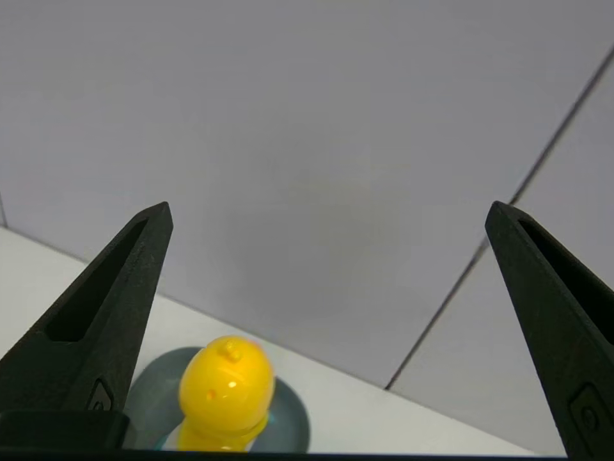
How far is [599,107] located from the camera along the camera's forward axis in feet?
0.699

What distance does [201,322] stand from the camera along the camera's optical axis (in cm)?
39.1

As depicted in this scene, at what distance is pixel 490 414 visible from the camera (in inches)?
14.19

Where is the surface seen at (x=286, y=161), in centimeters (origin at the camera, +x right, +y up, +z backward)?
(-1.4, 4.7, -28.3)

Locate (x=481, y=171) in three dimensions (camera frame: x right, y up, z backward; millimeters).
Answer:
(103, 35, -248)

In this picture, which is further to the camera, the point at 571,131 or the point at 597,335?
the point at 571,131

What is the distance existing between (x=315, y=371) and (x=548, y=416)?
0.194m

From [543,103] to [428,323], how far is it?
0.175 meters

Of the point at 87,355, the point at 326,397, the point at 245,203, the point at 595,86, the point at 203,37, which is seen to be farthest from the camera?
the point at 326,397

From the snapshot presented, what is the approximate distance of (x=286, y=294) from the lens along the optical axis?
35.2cm

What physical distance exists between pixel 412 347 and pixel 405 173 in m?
0.155

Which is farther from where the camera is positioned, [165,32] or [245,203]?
[245,203]

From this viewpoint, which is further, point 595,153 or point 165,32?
point 165,32

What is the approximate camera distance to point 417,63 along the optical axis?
0.227 m

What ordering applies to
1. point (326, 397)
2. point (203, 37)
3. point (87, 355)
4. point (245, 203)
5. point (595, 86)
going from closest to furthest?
point (87, 355) < point (595, 86) < point (203, 37) < point (245, 203) < point (326, 397)

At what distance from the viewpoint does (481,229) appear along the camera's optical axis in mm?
268

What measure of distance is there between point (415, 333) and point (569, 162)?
16.7 cm

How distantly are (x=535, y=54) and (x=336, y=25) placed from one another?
102mm

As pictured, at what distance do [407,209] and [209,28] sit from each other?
0.167m

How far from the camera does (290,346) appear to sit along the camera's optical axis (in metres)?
0.387

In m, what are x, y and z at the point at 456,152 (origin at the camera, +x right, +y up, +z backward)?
(0.088, 0.046, -0.246)

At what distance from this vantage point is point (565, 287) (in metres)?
0.086

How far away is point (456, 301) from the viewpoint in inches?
12.00
